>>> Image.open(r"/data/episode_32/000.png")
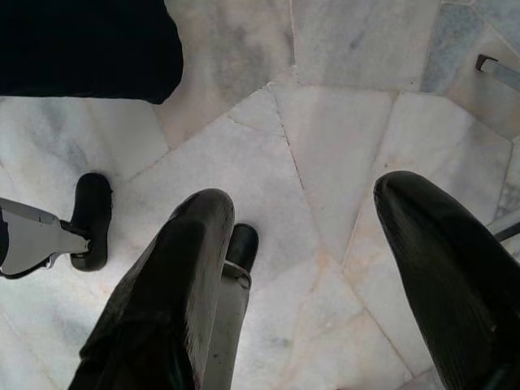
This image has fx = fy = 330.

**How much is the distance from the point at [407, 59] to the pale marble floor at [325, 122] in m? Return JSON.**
{"estimate_m": 0.193}

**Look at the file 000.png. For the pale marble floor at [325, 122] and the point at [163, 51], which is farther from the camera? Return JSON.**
{"estimate": "pale marble floor at [325, 122]"}

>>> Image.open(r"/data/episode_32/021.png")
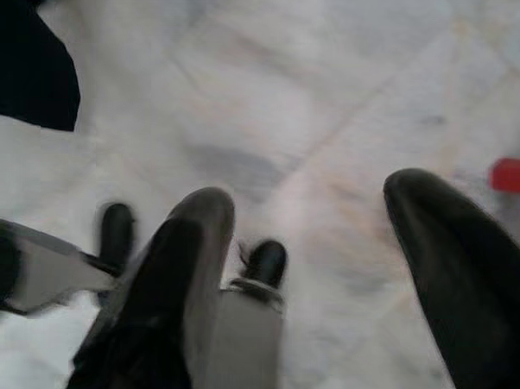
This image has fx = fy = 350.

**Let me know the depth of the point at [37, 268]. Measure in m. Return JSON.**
{"estimate_m": 0.400}

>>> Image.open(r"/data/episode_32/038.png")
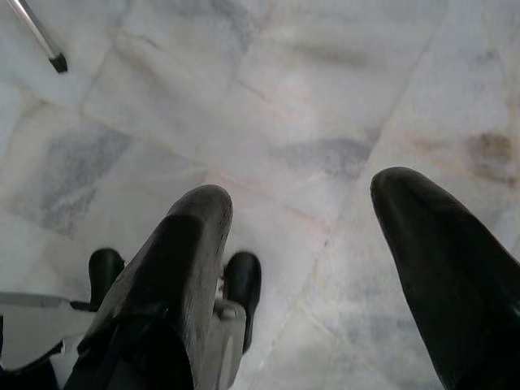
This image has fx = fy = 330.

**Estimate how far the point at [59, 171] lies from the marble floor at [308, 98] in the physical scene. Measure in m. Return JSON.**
{"estimate_m": 0.540}

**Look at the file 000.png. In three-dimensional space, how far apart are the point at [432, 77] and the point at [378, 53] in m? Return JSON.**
{"estimate_m": 0.114}

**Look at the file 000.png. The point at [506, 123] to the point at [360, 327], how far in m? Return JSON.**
{"estimate_m": 0.491}

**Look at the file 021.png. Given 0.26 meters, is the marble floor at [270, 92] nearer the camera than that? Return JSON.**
{"estimate": false}

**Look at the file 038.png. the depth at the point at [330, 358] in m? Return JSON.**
{"estimate_m": 0.627}

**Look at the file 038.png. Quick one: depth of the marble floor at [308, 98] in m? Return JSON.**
{"estimate_m": 0.670}

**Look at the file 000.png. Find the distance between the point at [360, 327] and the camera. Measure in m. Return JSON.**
{"estimate_m": 0.662}

